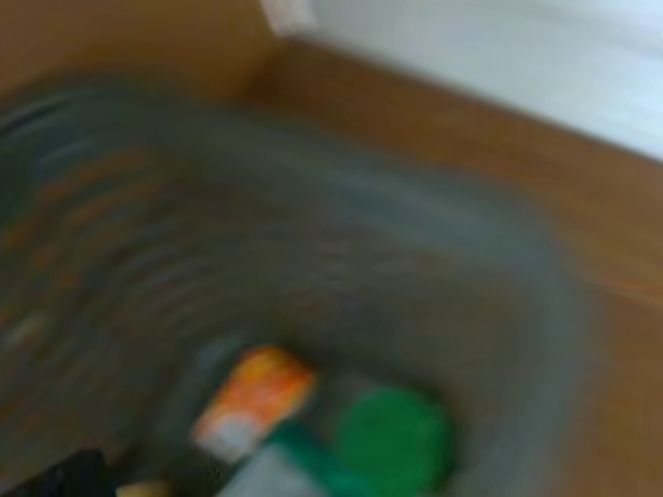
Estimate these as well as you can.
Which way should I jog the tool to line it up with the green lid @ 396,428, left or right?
The answer is left.
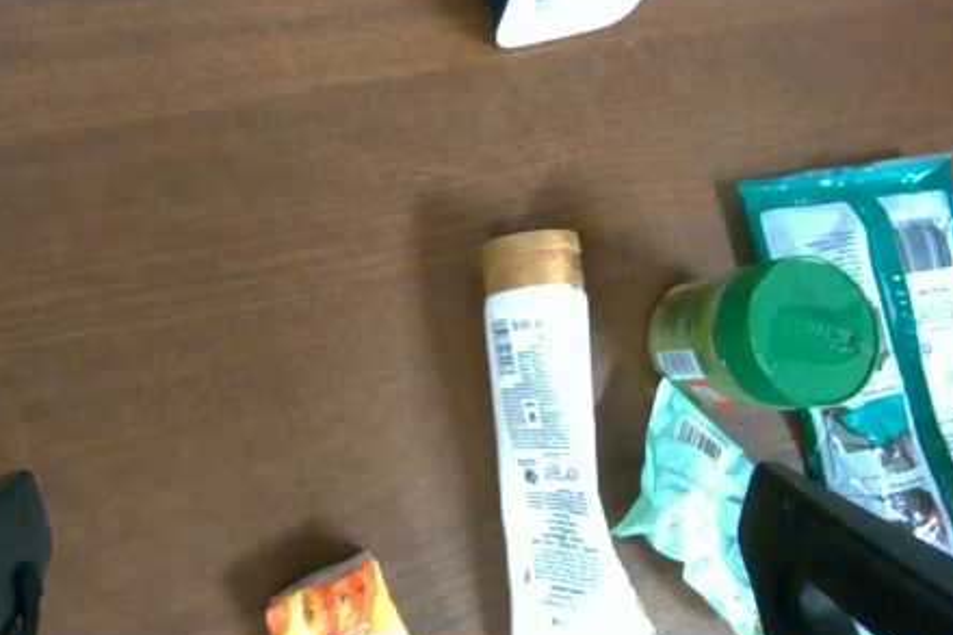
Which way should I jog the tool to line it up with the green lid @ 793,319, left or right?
The answer is right.
